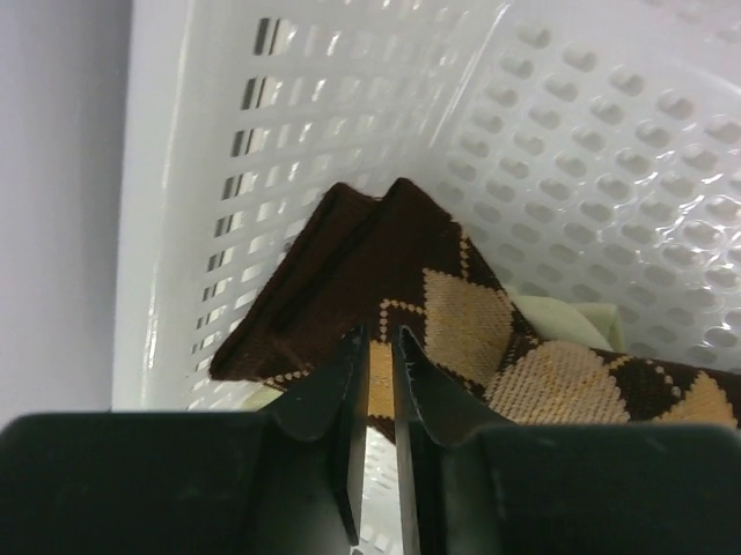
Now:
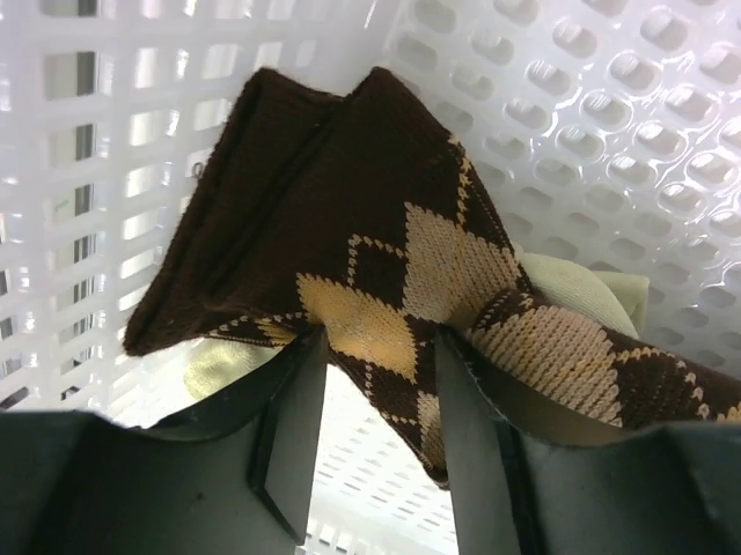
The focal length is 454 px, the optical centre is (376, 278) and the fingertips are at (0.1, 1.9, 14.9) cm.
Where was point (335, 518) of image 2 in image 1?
[389, 529]
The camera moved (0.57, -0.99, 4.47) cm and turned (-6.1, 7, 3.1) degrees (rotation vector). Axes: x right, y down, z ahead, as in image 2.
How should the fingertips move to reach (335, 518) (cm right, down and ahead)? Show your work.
In image 1: (389, 529)
Lens distortion: small
Without the rotation = (389, 529) rotated by (6.1, -7, -3.1) degrees = (346, 470)
Disparity in y = 470 - 518 = -48 px
Pixels from centre = 470 - 278 = 192 px
Depth = (focal length · move down - pixels from centre · move ahead) / disparity = (454 · (-0.99) - 192 · 4.47) / (-48) = (-449.46 - 858.24) / (-48) = -1307.7 / (-48) = 27.2 cm
Right of the camera ≈ -2.5 cm
Down from the camera ≈ 14.5 cm
From the fingertips = (right, down, depth) - fingertips = (-2.5, 14.5, 27.2) - (0.1, 1.9, 14.9) = (-2.6, 12.6, 12.3) cm
Between the fingers? no
